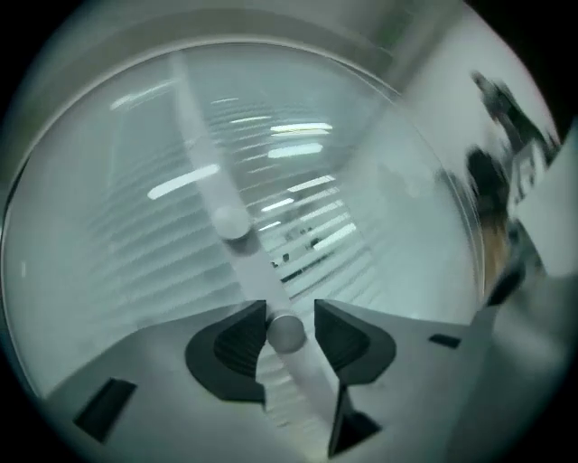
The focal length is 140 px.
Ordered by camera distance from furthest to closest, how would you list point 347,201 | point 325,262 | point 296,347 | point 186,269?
point 347,201, point 325,262, point 186,269, point 296,347

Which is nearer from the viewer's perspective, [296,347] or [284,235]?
[296,347]

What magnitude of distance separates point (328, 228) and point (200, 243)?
16.5 cm

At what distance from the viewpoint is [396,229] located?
0.739ft

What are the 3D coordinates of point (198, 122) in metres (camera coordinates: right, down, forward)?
(-0.125, -0.149, 0.136)

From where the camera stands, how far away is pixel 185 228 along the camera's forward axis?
0.14 m

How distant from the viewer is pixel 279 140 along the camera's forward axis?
0.21 metres

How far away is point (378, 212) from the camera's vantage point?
0.750 ft

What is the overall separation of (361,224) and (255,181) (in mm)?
180

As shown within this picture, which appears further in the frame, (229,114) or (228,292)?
(229,114)

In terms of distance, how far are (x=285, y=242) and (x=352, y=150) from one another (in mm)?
256

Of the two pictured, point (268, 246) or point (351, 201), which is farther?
point (351, 201)

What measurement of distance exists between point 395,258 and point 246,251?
251 mm

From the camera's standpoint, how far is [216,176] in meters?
0.12

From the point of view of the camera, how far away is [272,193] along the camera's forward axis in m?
0.18

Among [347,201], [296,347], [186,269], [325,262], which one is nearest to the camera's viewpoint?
[296,347]

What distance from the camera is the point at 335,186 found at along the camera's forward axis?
21.7 cm

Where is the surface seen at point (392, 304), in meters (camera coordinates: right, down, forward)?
(0.179, 0.127, 0.188)

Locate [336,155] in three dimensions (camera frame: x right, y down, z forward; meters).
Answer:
(0.091, -0.148, 0.239)

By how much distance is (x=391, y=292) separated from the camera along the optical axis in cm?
19.3

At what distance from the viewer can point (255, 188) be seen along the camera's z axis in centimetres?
17.4

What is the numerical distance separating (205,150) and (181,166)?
0.06 m

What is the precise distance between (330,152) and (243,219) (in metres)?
0.22
